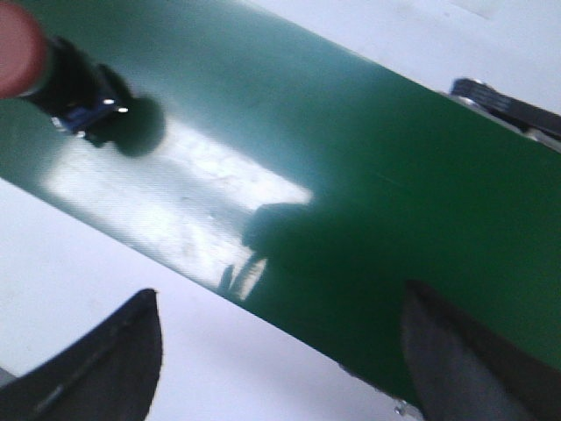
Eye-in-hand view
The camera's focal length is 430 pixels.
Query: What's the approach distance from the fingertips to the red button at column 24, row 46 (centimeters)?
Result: about 5.7 cm
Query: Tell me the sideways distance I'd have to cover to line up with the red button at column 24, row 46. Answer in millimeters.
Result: 89 mm to the left
